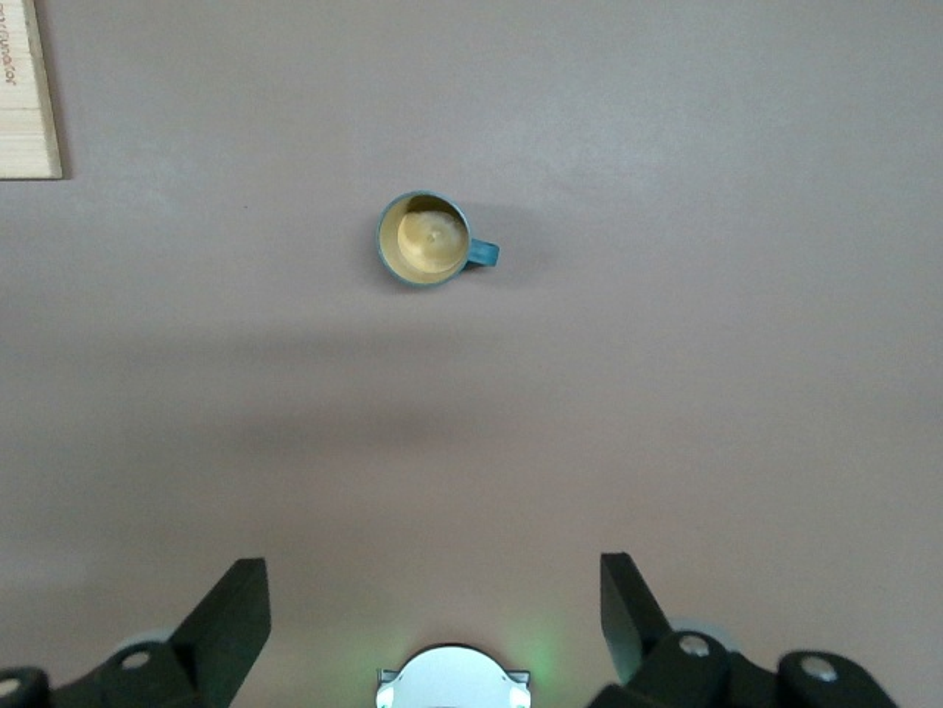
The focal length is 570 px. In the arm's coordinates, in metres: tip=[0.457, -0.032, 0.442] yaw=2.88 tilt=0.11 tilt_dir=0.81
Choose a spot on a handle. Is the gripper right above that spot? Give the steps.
Handle: at (482, 254)
Spot straight below the gripper: (482, 323)
Error right in the picture: about 0.002 m
Error up in the picture: about 0.074 m
Picture right, in the arm's axes = (cos(yaw), sin(yaw)) = (cos(2.88), sin(2.88)) = (-0.966, 0.259)
Picture up, in the arm's axes = (-sin(yaw), cos(yaw)) = (-0.259, -0.966)
Move = error right * picture right + error up * picture up = 0.002 * (-0.966, 0.259) + 0.074 * (-0.259, -0.966) = (-0.021, -0.071) m
Target = tip + move = (0.457, -0.032) + (-0.021, -0.071) = (0.436, -0.103) m
Length of the move = sqrt((-0.021)^2 + (-0.071)^2) = 0.074 m
Lined up (within 0.02 m)? 0.074 >= 0.02, so no
